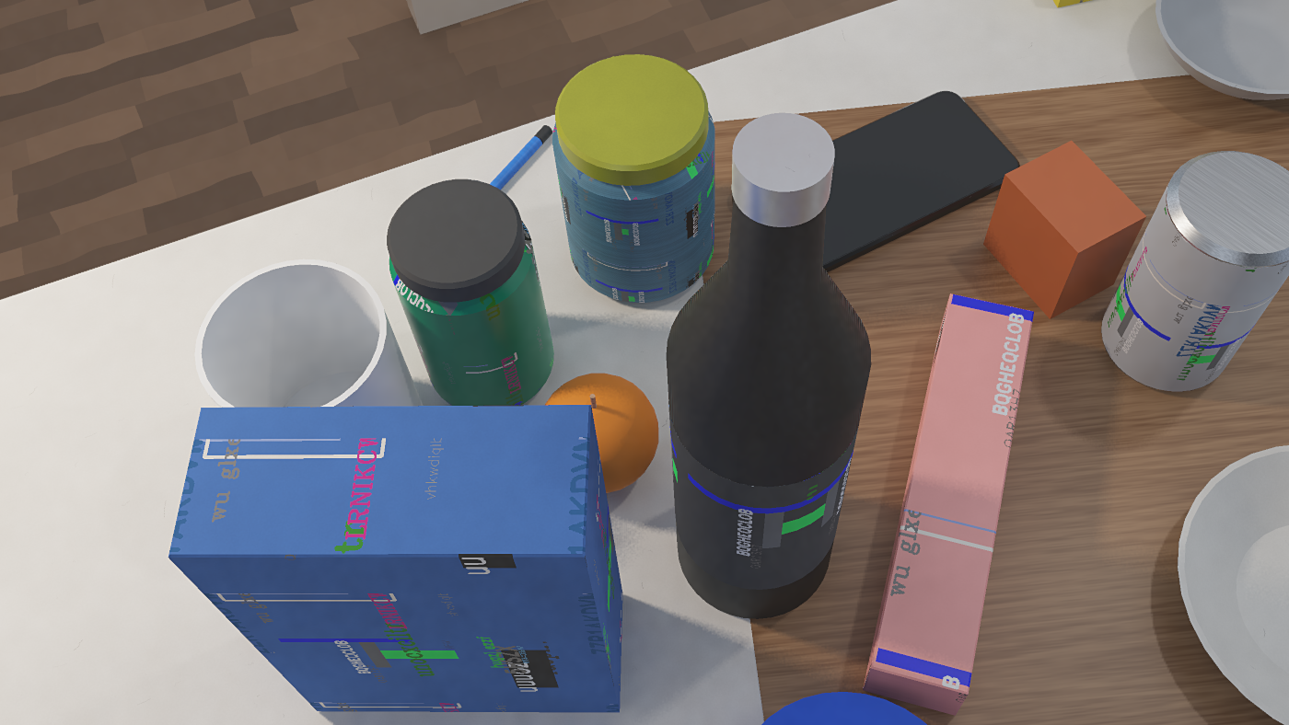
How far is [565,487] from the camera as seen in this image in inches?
17.41

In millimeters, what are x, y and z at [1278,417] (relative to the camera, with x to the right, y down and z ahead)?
(326, 28, 658)

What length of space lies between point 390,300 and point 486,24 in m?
1.482

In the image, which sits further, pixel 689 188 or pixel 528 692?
pixel 689 188

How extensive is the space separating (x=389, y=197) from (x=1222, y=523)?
0.486 m

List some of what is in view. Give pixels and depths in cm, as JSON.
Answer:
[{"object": "bottle", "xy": [766, 385], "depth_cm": 44.0}, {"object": "box", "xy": [412, 553], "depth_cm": 43.2}]

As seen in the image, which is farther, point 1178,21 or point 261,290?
point 1178,21

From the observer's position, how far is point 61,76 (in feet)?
6.838

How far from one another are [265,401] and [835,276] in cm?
31.5

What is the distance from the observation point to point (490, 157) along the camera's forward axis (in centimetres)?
77.0

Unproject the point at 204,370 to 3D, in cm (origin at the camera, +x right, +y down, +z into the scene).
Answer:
(-20.0, 0.4, 58.1)

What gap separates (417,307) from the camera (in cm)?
59.4

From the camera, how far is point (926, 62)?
79.3 cm

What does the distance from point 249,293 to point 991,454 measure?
1.194ft

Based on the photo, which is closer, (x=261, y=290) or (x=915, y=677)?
(x=915, y=677)

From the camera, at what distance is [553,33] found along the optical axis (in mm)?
2085

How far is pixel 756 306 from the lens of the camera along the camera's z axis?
0.421 meters

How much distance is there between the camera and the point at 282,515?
44.2 cm
